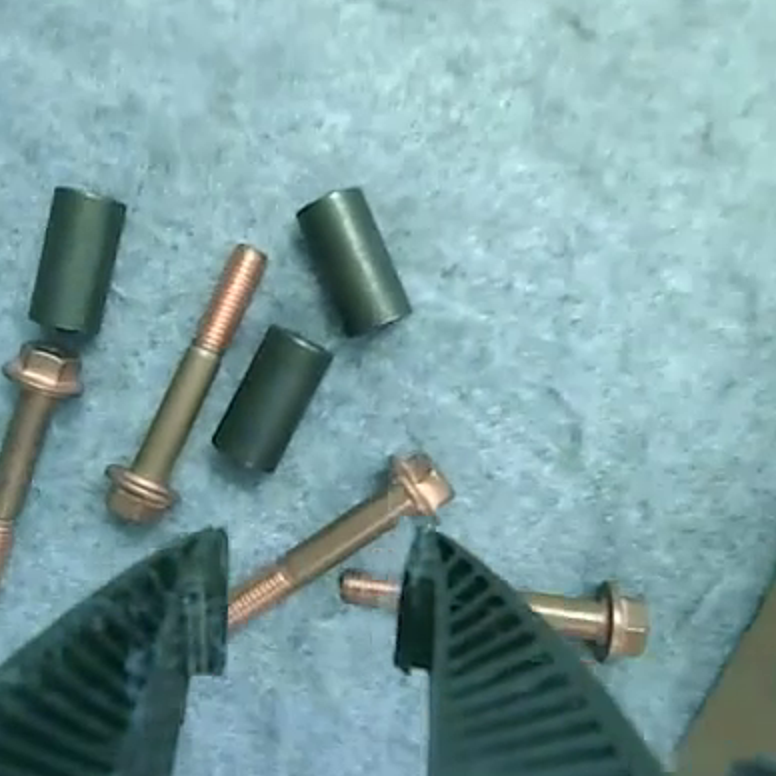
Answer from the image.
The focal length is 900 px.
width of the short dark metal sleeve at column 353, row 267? 2 cm
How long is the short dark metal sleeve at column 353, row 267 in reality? 3 cm
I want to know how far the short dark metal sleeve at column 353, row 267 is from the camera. 22 cm
